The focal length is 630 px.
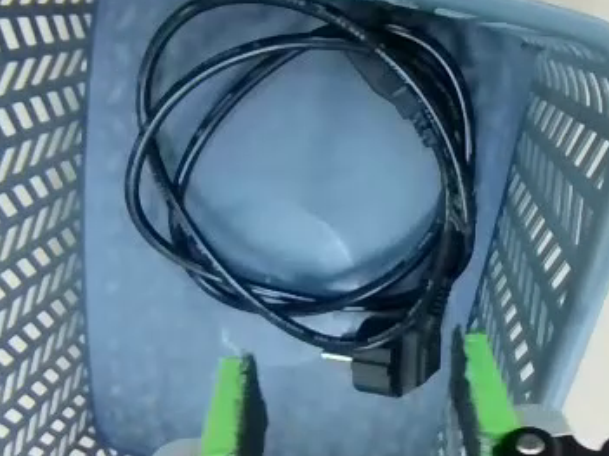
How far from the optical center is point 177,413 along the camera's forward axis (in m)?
0.357

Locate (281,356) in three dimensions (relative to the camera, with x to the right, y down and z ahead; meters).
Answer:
(-0.012, 0.067, 0.327)

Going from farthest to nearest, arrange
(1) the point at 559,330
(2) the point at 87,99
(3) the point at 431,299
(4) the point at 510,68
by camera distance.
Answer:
(2) the point at 87,99, (3) the point at 431,299, (4) the point at 510,68, (1) the point at 559,330

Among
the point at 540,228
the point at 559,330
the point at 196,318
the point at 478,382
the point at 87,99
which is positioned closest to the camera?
the point at 478,382

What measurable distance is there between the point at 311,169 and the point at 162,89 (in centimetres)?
7.9

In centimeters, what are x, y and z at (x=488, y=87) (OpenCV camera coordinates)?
(7.7, -6.0, 25.3)

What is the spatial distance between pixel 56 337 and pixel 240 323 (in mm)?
98

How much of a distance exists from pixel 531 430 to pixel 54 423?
0.961 feet

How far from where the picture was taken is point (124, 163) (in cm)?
30.1

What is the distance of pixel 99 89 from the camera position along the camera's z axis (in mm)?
289

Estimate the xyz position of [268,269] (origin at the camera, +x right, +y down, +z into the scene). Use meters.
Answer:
(-0.018, 0.020, 0.309)

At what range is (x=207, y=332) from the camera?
13.00 inches

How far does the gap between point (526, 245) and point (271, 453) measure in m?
0.214

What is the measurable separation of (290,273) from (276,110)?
0.080 metres

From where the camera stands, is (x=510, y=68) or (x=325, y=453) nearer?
(x=510, y=68)

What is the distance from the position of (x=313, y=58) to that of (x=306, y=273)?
0.339ft

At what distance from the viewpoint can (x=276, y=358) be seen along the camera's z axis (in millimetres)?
328

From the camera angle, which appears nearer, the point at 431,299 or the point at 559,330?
the point at 559,330

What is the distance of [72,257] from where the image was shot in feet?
1.024

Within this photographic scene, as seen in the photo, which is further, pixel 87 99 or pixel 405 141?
pixel 87 99

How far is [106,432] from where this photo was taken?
37.6 cm

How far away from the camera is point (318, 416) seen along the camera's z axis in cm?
33.9

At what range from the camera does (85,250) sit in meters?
0.324
